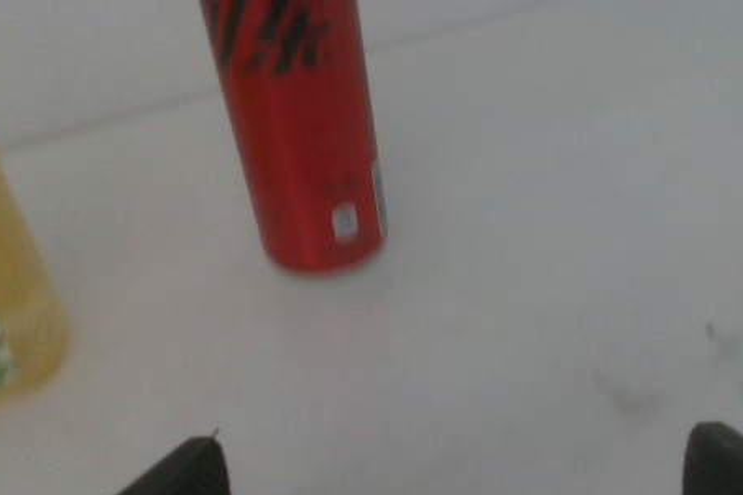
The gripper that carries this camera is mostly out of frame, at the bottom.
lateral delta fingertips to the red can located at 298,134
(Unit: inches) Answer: left by 2.0 inches
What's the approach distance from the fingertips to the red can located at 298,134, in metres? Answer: 0.172 metres
